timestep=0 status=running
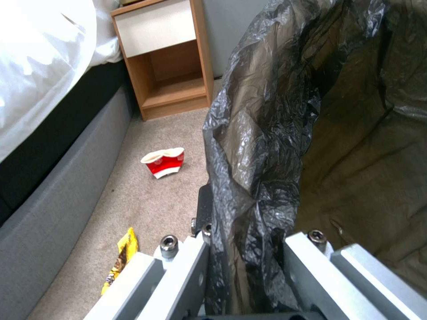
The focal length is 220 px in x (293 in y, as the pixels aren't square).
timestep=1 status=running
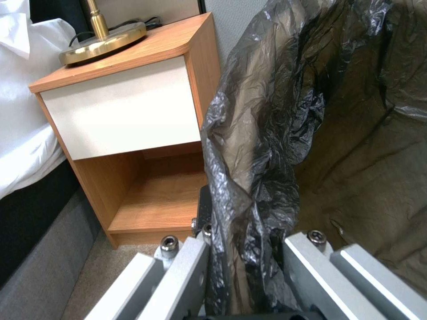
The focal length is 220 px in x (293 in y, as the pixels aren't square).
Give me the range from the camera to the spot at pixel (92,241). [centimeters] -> 67.7
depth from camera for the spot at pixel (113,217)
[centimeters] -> 66.1
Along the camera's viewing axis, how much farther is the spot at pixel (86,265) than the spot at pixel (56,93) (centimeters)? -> 18.6
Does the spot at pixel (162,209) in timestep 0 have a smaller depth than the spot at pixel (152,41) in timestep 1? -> no
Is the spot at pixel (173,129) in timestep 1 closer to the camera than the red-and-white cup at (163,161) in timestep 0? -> yes
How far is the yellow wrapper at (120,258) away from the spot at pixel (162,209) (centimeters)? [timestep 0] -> 16.1
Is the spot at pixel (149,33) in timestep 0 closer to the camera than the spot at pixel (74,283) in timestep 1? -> no
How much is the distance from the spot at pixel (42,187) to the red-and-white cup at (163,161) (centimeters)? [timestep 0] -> 35.1
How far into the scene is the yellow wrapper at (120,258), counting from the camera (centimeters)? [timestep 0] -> 57.6
